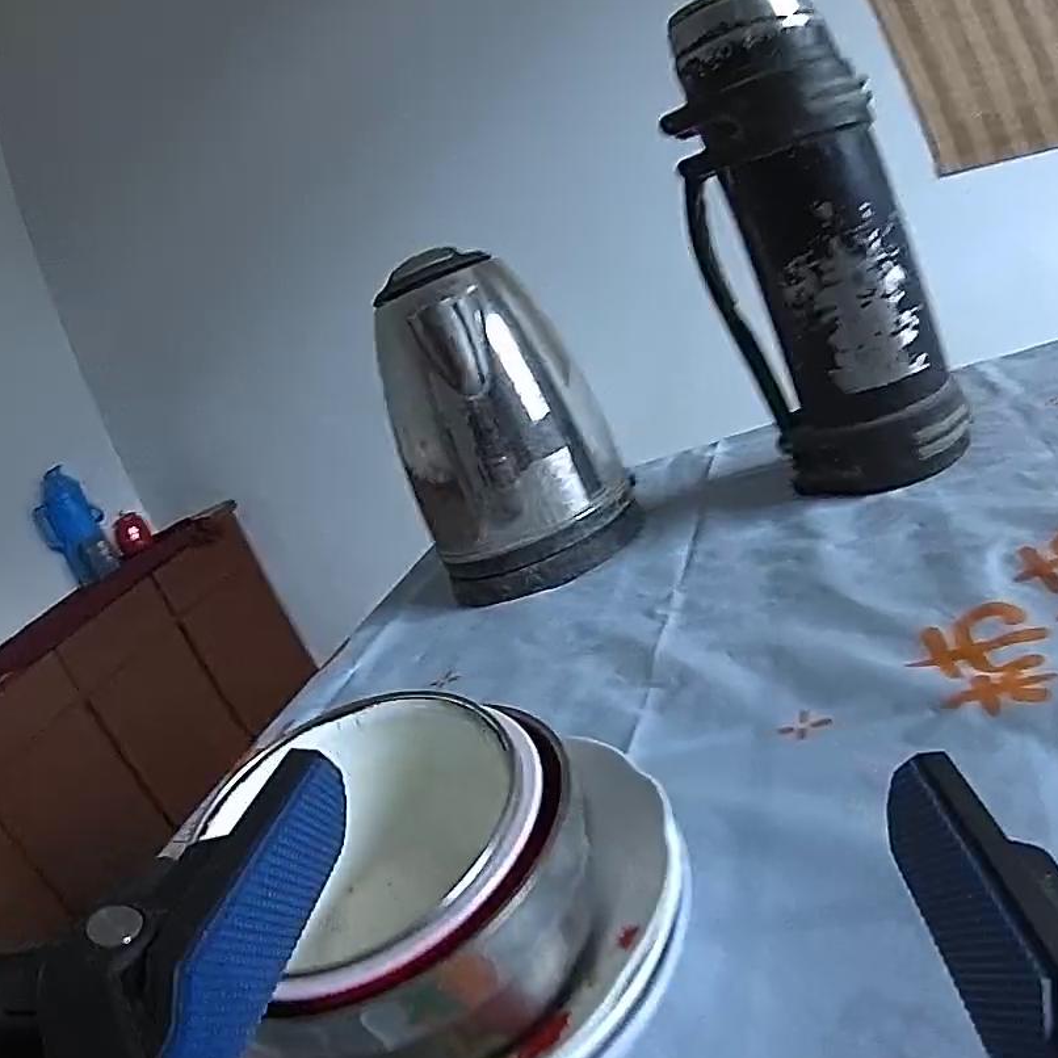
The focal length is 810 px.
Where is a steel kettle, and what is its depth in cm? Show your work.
Position in the image: (512, 464)
Endpoints: (401, 454), (585, 380)
Apparent span = √((585 − 401)² + (454 − 380)²) = 198 px
Real span ≈ 14.6 cm
Distance from the camera = focal length × real span ÷ apparent span = 810 × 14.6 ÷ 198 = 59.7 cm
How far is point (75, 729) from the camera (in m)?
1.62
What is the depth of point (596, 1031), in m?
0.17
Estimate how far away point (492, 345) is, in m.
0.53
